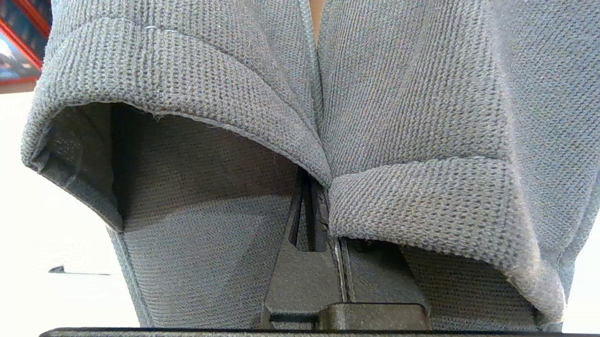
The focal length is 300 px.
Input: Work out how far the spot at pixel (20,283) is from the camera's viewpoint. Answer in cm.
Output: The depth is 57.8 cm.
